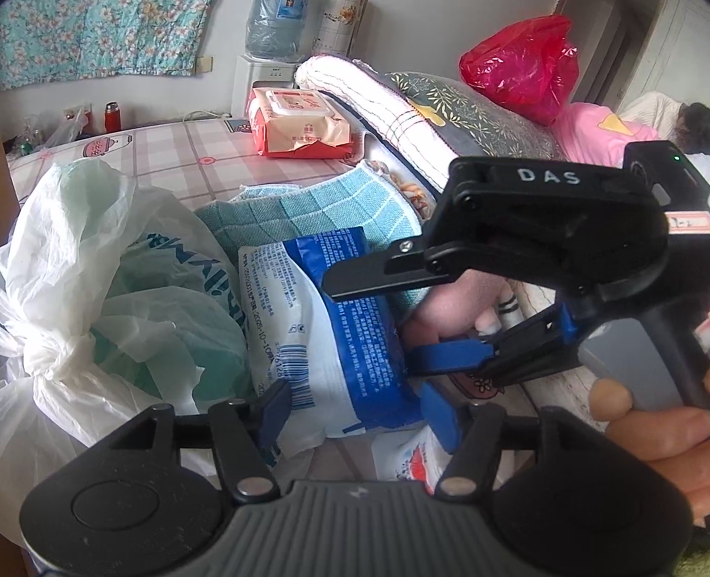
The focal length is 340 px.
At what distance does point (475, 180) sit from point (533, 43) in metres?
0.676

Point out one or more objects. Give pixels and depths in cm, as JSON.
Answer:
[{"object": "knotted bag", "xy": [101, 287], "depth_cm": 11.0}, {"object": "wipes pack", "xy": [299, 125], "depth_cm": 38.3}, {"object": "plush", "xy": [451, 305], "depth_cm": 22.5}, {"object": "bed", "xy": [170, 148], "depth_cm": 38.1}, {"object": "towel", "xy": [317, 208], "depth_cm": 28.3}]

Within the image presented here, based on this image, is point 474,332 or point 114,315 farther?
point 474,332

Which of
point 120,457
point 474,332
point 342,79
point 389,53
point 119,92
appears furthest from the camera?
point 389,53

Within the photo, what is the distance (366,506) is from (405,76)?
58.4cm

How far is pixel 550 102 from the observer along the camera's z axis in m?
0.557

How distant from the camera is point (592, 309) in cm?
12.2

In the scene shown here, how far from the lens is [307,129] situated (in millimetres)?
389

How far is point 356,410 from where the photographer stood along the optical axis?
16.9 cm

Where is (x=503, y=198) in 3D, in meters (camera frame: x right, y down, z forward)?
(0.045, -0.028, 0.097)

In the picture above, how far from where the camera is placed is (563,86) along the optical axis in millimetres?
531

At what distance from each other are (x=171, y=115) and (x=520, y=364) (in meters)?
1.878

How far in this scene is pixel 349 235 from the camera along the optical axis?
0.747 feet

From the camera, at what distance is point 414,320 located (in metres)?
0.227

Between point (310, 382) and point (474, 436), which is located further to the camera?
point (310, 382)

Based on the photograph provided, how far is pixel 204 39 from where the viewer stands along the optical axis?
3.985 ft

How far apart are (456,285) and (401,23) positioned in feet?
6.499

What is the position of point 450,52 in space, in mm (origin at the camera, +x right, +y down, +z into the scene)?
(591, -1505, 1755)
